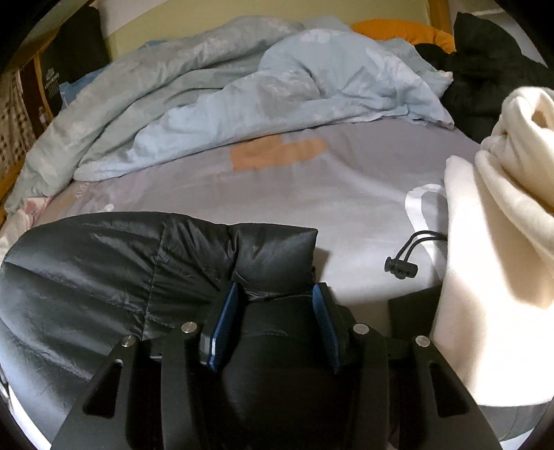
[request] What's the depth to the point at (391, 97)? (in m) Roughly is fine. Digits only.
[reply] 0.28
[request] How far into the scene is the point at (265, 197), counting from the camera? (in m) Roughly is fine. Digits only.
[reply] 0.19
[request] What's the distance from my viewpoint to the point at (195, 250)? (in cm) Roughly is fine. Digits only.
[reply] 14
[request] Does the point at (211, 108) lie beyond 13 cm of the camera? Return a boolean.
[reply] true
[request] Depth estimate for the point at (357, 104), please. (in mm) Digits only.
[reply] 300
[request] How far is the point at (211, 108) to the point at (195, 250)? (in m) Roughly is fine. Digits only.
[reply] 0.24
